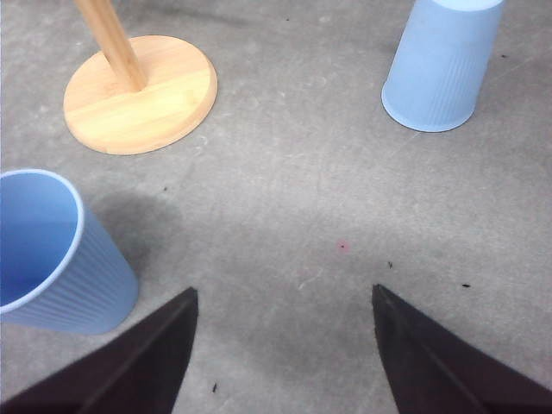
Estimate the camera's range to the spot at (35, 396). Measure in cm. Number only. 6.9
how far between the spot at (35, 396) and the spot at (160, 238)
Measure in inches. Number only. 9.8
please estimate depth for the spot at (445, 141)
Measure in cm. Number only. 33.9
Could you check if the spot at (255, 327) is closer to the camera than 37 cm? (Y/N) Y
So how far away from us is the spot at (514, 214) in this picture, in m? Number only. 0.301
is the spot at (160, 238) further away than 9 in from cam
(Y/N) Y
